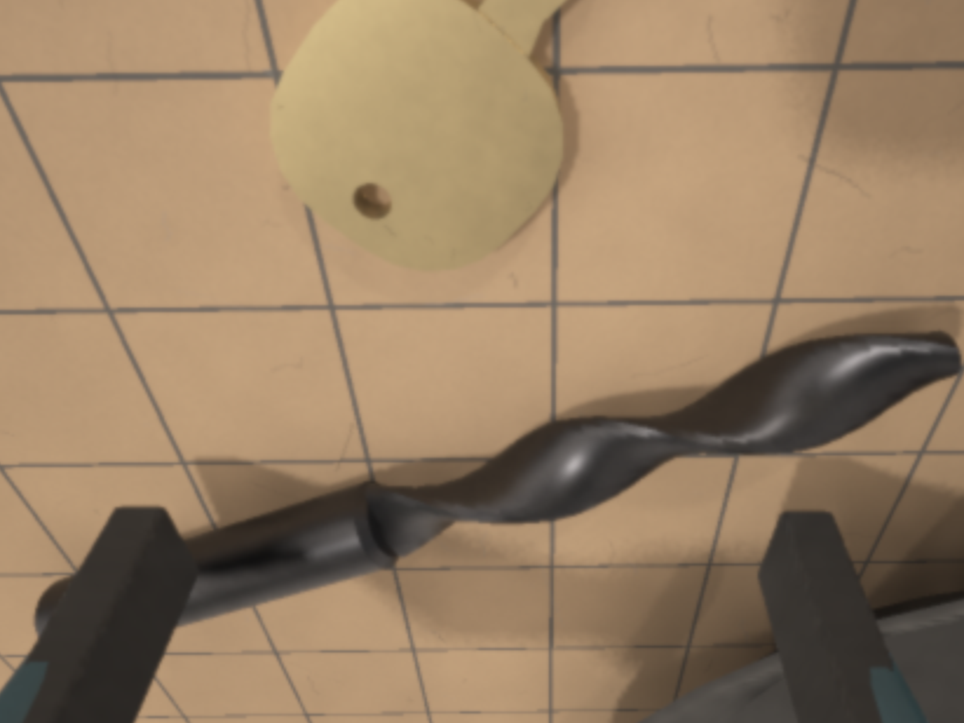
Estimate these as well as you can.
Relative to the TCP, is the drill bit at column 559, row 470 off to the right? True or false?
True
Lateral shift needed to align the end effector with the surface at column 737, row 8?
Approximately 2.6 cm right.
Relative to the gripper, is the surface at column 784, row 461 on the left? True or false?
False
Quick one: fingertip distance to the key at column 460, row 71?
I estimate 6.0 cm.
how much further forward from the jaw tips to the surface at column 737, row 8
Still 1.3 cm.
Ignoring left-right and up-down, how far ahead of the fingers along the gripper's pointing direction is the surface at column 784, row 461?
The surface at column 784, row 461 is 1.2 cm ahead.
